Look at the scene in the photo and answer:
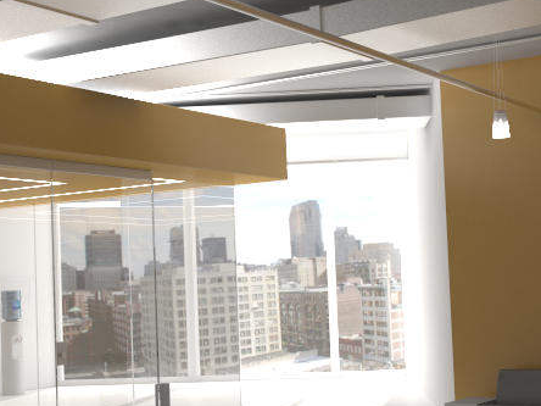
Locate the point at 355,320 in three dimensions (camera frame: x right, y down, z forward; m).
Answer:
(1.70, 2.35, 21.68)

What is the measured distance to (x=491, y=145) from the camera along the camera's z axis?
44.1ft

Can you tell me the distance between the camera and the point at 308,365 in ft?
71.1

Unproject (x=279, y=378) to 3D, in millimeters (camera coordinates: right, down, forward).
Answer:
(181, 3522, 21620)

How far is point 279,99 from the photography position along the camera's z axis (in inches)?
608

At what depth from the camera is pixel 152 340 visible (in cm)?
1283

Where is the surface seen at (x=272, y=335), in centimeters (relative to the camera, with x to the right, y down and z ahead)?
(3, 268, 2174)

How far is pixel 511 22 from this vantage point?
954 centimetres

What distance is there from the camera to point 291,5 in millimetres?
10383

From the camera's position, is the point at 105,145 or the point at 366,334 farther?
the point at 366,334

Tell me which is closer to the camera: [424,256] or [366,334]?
[424,256]

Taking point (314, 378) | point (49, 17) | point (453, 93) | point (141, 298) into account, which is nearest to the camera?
point (49, 17)

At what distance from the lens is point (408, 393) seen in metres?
18.0

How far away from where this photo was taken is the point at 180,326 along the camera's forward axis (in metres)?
13.3

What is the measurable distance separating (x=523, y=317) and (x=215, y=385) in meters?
3.94

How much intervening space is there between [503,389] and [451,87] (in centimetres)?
382

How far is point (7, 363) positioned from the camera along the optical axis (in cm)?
1086

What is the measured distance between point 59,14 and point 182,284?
5.32 metres

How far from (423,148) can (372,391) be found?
15.1ft

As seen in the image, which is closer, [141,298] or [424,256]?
[141,298]

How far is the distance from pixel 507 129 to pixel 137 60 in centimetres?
384

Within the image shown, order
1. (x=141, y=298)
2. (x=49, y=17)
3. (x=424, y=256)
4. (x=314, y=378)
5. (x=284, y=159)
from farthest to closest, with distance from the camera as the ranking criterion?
(x=314, y=378), (x=424, y=256), (x=284, y=159), (x=141, y=298), (x=49, y=17)

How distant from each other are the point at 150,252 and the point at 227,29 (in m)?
3.60
